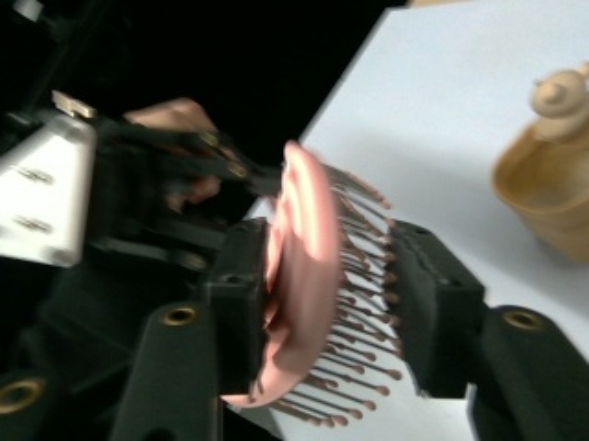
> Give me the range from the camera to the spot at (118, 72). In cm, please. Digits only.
98.2
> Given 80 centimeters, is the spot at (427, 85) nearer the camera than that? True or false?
true
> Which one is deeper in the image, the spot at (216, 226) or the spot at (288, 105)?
spot at (288, 105)
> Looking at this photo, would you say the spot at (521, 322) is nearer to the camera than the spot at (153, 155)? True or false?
true
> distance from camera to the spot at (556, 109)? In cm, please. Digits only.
22.4
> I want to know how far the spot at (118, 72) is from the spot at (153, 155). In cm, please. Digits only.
91.4
